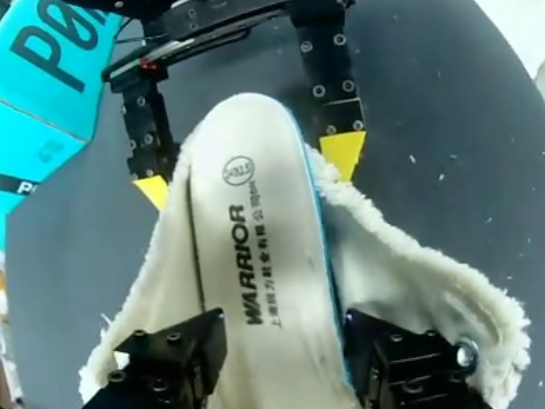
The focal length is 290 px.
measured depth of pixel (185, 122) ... 19.9 cm
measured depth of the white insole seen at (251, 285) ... 11.2 cm
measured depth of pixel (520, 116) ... 12.5 cm
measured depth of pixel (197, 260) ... 12.5 cm
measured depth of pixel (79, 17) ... 23.9 cm
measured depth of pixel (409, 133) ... 14.7 cm
